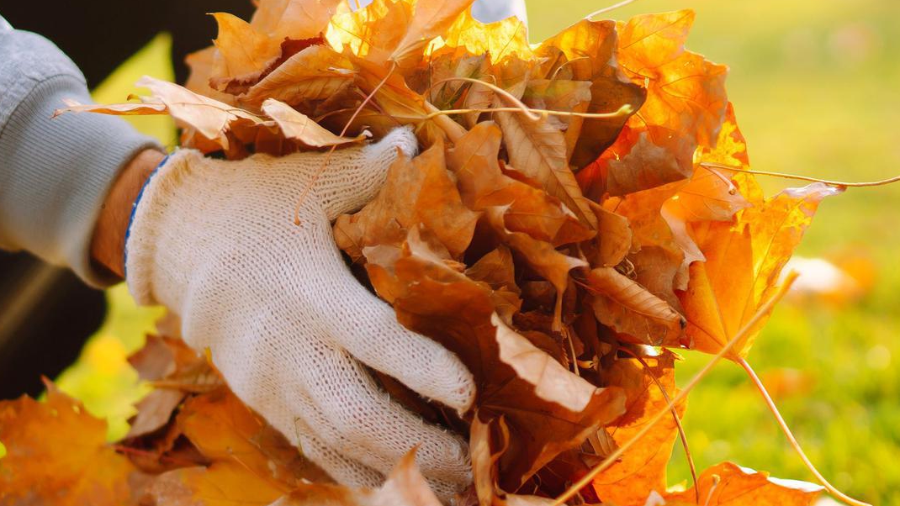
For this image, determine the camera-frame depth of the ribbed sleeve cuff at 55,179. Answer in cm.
75.7cm
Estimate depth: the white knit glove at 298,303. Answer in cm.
68.8cm
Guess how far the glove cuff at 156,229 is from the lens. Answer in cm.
73.4cm
